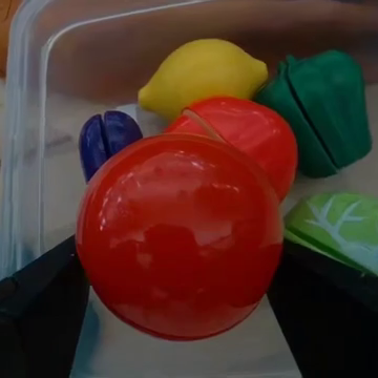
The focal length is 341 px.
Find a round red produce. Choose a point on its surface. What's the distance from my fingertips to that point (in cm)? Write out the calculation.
Where the fingertips would meet: pixel (176, 252), depth ~ 11.0 cm
Round red produce: pixel (123, 263), depth ~ 7.6 cm
Forward = object depth - fingertip depth = 7.6 - 11.0 = -3.4 cm
Right of the fingertips ~ -1.5 cm
Down from the fingertips ~ -0.3 cm
Total distance = sqrt(forward**2 + right**2 + down**2) = sqrt((-3.4)**2 + (-1.5)**2 + (-0.3)**2) = 3.7 cm
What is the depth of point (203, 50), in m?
0.156
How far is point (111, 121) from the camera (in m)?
0.159
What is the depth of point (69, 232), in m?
0.184
